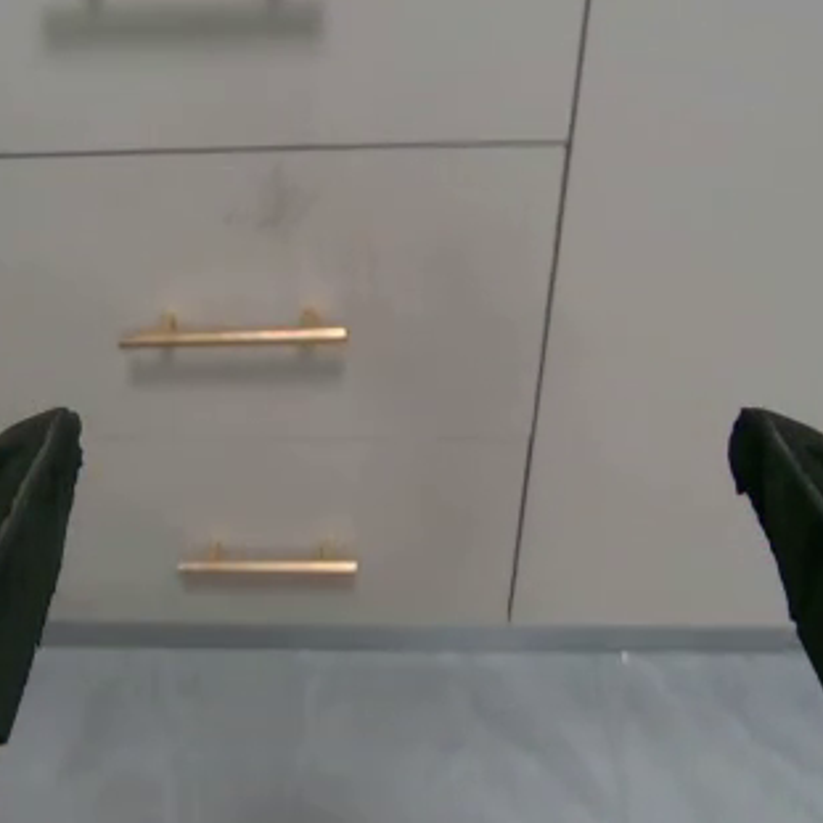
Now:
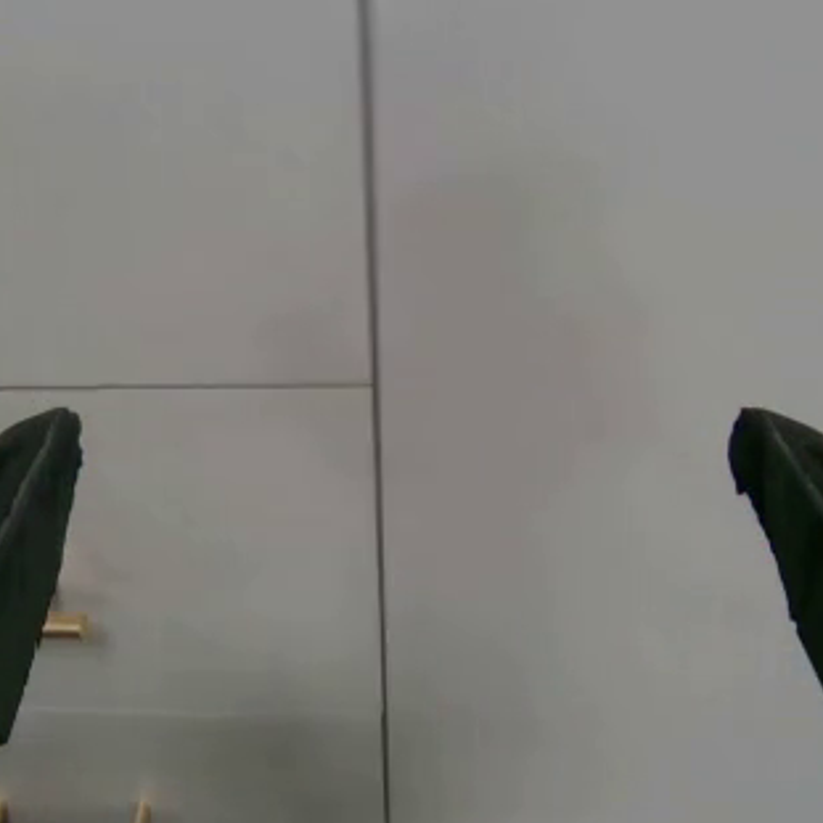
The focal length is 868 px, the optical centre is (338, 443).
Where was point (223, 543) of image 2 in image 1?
[432, 269]
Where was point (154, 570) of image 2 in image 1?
[381, 295]
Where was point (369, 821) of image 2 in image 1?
[496, 552]
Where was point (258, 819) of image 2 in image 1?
[410, 555]
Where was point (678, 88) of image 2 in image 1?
out of view
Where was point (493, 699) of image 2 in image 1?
[604, 411]
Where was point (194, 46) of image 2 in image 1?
out of view
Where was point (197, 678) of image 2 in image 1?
[390, 402]
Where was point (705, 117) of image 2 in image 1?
out of view
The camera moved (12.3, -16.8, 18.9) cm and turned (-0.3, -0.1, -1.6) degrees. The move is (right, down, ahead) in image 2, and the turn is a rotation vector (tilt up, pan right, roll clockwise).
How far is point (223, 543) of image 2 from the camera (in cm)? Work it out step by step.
Match in image 1: (432, 269)
Lens distortion: small
Without the rotation = (432, 269) rotated by (0.3, 0.1, 1.6) degrees = (439, 267)
Shift in y = 267 - 543 = -276 px
Pixels from centre = 267 - 443 = -176 px
Depth = (focal length * move down - pixels from centre * move ahead) / shift = (868 * (-16.8) - (-176) * 18.9) / (-276) = (-14582.4 - (-3326.4)) / (-276) = -11256 / (-276) = 40.8 cm
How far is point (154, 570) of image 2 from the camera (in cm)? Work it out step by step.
Match in image 1: (381, 295)
Lens distortion: small
Without the rotation = (381, 295) rotated by (0.3, 0.1, 1.6) degrees = (387, 292)
Shift in y = 292 - 570 = -278 px
Pixels from centre = 292 - 443 = -151 px
Depth = (focal length * move down - pixels from centre * move ahead) / shift = (868 * (-16.8) - (-151) * 18.9) / (-278) = (-14582.4 - (-2853.9)) / (-278) = -11728.5 / (-278) = 42.2 cm
